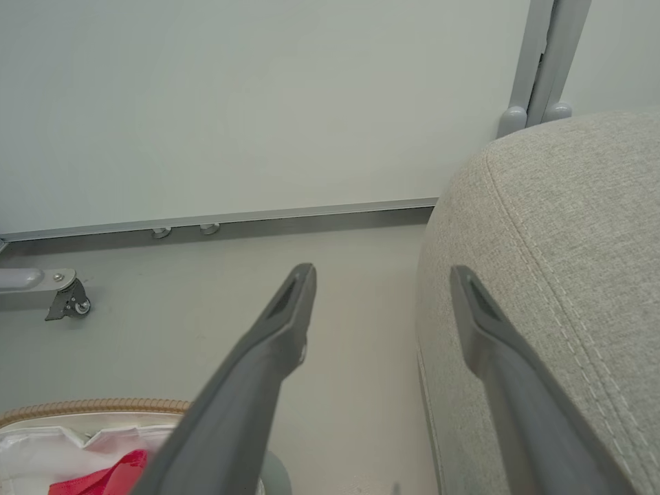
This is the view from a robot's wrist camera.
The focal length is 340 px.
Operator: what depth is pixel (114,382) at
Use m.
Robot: 0.516
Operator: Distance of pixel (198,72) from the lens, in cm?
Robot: 45.7
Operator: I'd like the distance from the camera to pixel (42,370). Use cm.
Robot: 55.1
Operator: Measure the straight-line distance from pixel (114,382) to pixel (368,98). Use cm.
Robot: 54.6
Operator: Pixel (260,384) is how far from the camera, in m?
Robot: 0.073
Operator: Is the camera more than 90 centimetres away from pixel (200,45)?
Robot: No.
